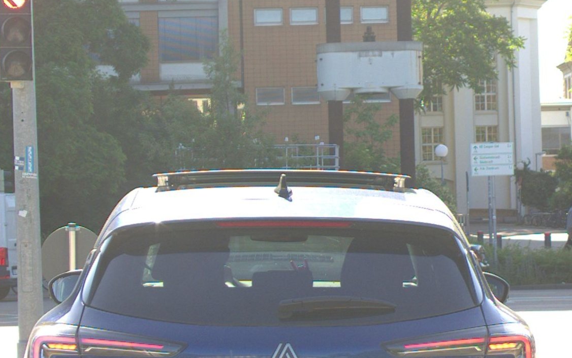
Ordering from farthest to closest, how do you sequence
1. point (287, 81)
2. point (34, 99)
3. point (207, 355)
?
point (287, 81)
point (34, 99)
point (207, 355)

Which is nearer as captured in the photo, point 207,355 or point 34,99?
point 207,355

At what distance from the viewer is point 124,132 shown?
55.6 meters

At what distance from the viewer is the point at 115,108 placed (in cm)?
6345

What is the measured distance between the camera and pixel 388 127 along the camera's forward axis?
6952cm

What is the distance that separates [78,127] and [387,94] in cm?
1790

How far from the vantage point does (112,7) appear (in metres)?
55.2

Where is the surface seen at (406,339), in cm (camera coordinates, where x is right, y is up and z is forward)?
(35, -47, 506)

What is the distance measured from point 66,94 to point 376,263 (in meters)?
48.5

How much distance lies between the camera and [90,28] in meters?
54.6

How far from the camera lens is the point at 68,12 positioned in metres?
54.7

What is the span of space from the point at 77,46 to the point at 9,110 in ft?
11.0

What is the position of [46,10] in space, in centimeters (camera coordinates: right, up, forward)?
(-747, 521, 5480)

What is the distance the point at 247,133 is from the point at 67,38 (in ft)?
45.4

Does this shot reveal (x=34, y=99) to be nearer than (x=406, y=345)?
No

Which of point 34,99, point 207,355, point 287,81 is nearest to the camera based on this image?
point 207,355

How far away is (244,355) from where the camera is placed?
4.99 meters

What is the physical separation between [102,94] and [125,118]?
814cm

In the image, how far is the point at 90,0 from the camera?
55.1 metres

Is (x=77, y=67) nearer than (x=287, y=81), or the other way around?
(x=77, y=67)

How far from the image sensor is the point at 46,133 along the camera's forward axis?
61.9 m

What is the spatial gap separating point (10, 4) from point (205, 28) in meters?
28.0

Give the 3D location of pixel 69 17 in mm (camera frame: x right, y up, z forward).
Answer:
(-6752, 4985, 54624)
